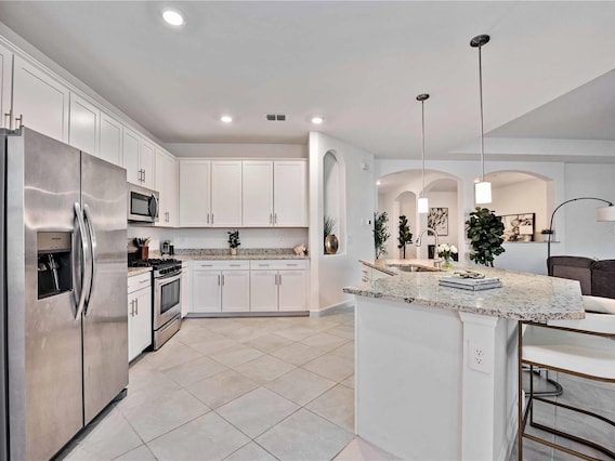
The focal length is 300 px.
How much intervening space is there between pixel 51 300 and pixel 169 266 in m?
1.96

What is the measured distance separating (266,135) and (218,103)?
4.23 feet

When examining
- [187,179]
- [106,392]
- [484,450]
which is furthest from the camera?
[187,179]

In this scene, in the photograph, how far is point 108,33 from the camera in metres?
2.15

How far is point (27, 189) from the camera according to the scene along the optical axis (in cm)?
145

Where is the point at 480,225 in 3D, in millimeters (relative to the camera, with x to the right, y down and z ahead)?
(2350, -66, 4113)

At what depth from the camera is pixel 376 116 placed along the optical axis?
3841 mm

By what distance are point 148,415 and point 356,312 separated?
1652mm

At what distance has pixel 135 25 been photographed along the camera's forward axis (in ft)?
6.79

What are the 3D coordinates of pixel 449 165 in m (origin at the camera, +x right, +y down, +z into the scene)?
(2.94, -1.36, 6.23)

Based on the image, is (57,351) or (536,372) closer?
(57,351)

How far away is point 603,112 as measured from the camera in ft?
13.5

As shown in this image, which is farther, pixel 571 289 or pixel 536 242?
pixel 536 242

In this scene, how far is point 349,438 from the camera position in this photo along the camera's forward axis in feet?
6.05

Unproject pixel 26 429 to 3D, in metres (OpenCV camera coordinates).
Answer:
(-1.38, 0.97, 1.43)

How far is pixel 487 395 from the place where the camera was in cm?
139

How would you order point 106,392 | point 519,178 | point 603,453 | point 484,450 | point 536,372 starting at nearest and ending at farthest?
1. point 484,450
2. point 603,453
3. point 106,392
4. point 536,372
5. point 519,178

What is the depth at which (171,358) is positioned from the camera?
300 centimetres

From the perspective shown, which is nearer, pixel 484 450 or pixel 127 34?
pixel 484 450

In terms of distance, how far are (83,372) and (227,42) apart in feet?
8.24

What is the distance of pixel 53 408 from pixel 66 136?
1935 millimetres

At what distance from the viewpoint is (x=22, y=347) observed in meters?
1.41

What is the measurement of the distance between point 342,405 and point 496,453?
1011mm
